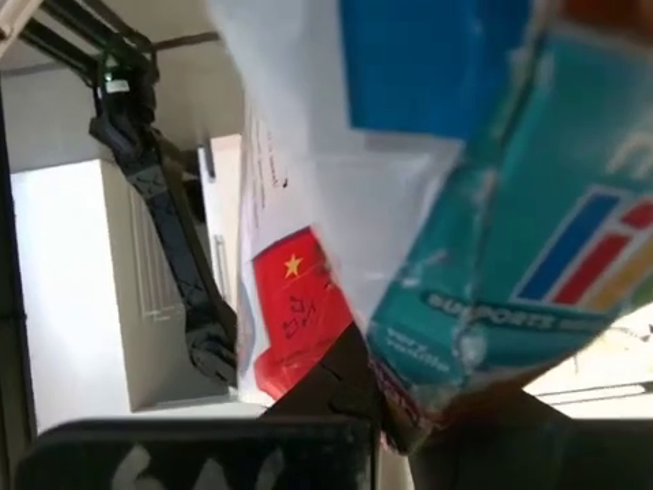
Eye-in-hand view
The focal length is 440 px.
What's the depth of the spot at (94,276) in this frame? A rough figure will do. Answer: ~3.2 meters
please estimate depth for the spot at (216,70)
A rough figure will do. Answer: ~2.3 meters
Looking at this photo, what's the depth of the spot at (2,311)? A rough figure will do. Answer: ~0.3 meters
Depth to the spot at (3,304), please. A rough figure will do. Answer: ~0.3 meters
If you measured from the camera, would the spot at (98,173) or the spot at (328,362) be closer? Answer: the spot at (328,362)
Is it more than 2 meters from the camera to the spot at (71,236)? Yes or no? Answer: yes
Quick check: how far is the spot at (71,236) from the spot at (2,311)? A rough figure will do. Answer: ~3.3 meters
